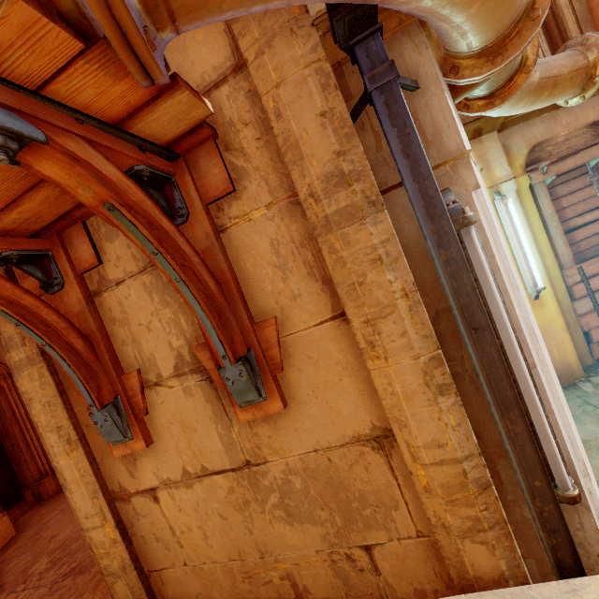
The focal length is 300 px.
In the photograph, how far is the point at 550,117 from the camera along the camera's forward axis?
4621 mm

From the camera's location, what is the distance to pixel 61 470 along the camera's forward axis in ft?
7.08

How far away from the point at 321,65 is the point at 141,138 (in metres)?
0.89

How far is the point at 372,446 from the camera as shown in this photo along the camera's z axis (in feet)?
5.40

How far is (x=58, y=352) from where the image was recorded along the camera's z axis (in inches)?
72.1

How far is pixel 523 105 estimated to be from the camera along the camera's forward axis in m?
3.36

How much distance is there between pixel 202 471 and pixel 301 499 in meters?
0.68

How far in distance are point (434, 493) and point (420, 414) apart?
424 millimetres

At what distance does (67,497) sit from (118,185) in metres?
2.37

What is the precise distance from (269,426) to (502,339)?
1.35 m

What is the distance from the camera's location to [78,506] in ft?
7.11

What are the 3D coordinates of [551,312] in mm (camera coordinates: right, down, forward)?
(3717, 186, 4414)

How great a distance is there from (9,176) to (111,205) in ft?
1.62

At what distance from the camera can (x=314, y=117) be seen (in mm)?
1386

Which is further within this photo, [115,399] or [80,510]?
[80,510]

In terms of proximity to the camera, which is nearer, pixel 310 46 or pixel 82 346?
pixel 310 46

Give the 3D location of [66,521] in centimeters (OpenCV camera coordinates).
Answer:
(-509, 486, 655)

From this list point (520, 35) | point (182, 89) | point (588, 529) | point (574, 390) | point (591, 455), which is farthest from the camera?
point (574, 390)

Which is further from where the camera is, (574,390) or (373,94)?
(574,390)

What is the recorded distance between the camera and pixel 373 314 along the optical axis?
4.72ft

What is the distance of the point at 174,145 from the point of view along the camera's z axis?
1543mm

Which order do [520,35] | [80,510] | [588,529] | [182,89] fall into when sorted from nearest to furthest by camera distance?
[182,89] < [588,529] < [520,35] < [80,510]

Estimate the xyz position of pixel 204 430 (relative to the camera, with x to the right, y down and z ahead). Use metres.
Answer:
(-0.61, 0.84, 1.92)
